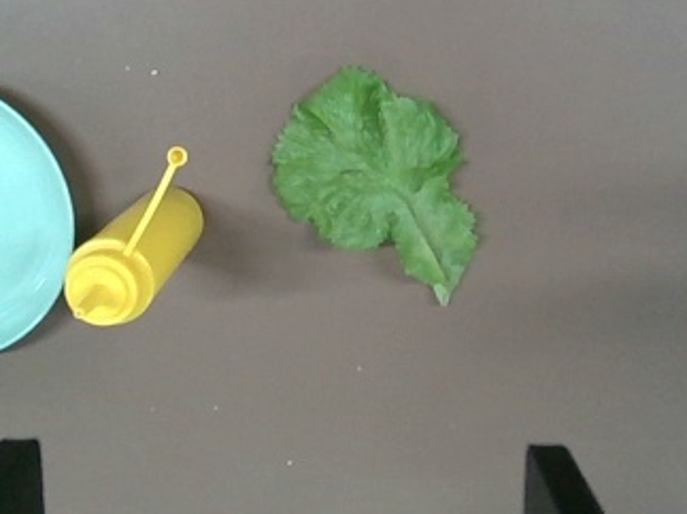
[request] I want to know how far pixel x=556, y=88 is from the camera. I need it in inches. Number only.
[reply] 21.0
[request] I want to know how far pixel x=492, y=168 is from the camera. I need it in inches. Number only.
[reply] 21.7
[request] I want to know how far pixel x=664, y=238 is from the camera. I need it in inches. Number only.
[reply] 22.1
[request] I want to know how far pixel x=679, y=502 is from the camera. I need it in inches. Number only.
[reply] 24.3
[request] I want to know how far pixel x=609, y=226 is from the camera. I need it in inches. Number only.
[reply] 22.0
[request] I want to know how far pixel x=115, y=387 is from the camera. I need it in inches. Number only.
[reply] 23.8
